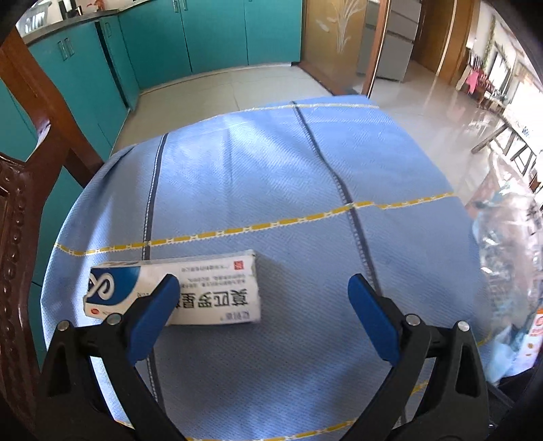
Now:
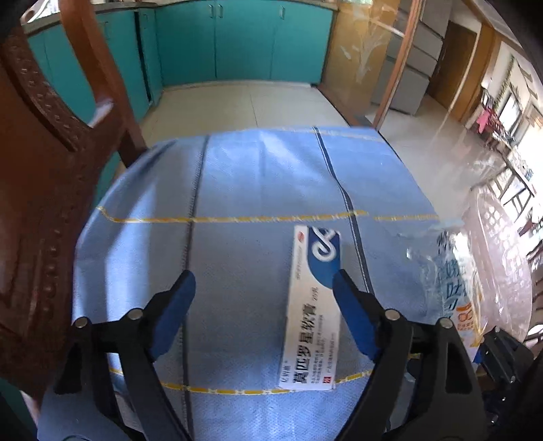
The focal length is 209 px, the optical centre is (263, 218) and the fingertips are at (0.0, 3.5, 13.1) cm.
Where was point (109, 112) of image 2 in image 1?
[45, 137]
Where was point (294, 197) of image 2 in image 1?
[271, 195]
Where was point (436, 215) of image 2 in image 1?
[453, 190]
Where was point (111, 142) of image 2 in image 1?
[53, 170]
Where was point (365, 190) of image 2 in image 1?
[365, 171]
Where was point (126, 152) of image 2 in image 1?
[78, 173]
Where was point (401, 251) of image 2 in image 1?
[420, 245]
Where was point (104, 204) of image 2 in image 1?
[60, 239]
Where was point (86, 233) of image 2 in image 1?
[49, 275]
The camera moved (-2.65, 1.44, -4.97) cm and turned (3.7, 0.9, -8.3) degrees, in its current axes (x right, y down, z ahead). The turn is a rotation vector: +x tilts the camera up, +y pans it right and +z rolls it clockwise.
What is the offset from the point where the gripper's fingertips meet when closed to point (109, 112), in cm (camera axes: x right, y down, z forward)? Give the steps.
In image 1: (45, 137)
Lens distortion: too large to triangulate
Depth by eye ≈ 15.6 cm
Right of the camera ≈ -16.4 cm
Down from the camera ≈ -11.3 cm
Offset = (right, down, depth) - fingertips = (-16.4, -11.3, 15.6) - (0.0, 3.5, 13.1) = (-16.4, -14.8, 2.5) cm
Between the fingers? no
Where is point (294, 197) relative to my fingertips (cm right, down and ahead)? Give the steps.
In image 1: (271, 195)
Lens distortion: small
Corrected for the turn = (271, 195) rotated by (-3.7, -0.9, 8.3) degrees = (270, 210)
Parallax in x = 270 - 294 = -24 px
Pixels from centre = 270 - 263 = 7 px
Depth = (focal length · move right - pixels from centre · move ahead) / parallax = (209 · (-2.65) - 7 · (-4.97)) / (-24) = (-553.85 - (-34.79)) / (-24) = -519.06 / (-24) = 21.6 cm
Right of the camera = (x - centre x) · depth / focal length = (294 - 263) · 21.6 / 209 = 3.2 cm
Down from the camera = (y - centre y) · depth / focal length = (197 - 218) · 21.6 / 209 = -2.2 cm
Offset = (right, down, depth) - fingertips = (3.2, -2.2, 21.6) - (0.0, 3.5, 13.1) = (3.2, -5.7, 8.5) cm
Between the fingers? no
